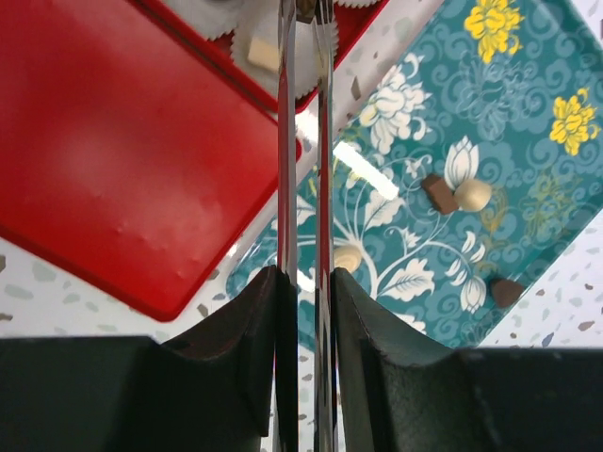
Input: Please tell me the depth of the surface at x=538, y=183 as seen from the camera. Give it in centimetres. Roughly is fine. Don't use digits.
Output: Thirty-seven centimetres.
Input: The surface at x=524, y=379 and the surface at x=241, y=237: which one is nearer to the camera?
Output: The surface at x=524, y=379.
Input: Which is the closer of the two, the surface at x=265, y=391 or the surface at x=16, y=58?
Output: The surface at x=265, y=391.
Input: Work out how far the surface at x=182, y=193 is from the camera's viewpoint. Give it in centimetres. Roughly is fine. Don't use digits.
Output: Thirty centimetres.
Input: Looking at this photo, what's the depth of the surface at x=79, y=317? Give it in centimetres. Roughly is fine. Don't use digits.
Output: Thirty-two centimetres.
